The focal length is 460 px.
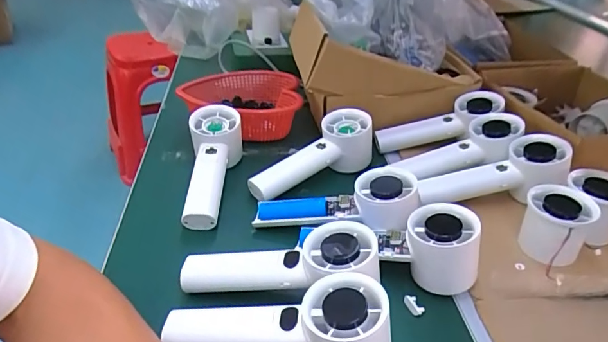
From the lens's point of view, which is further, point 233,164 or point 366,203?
point 233,164

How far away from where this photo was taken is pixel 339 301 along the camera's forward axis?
312 millimetres

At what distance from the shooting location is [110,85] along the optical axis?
155.0cm

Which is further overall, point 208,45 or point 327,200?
point 208,45

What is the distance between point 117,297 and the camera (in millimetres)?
305

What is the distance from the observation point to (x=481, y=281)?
38.4cm

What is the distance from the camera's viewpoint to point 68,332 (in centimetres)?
27.2

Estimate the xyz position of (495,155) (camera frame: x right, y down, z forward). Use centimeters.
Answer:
(20.4, -1.7, 48.6)

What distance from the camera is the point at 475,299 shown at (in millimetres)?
380

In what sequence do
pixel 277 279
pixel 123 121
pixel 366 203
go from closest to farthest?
pixel 277 279, pixel 366 203, pixel 123 121

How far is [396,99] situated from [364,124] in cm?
7.6

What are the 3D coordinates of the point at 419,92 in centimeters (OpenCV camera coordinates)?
(14.3, -9.7, 56.7)

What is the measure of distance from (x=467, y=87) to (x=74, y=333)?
0.50m

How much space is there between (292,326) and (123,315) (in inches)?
4.33

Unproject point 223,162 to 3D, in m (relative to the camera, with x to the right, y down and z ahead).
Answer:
(-0.088, -0.009, 0.502)

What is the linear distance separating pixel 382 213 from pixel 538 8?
117.1 cm

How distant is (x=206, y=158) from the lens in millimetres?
502

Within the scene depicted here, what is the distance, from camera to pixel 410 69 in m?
0.54

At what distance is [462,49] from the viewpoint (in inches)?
28.71

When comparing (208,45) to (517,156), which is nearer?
(517,156)

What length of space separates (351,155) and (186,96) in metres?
0.23

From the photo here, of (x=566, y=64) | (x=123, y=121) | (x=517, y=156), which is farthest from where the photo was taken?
(x=123, y=121)

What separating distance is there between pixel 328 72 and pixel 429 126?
0.15m
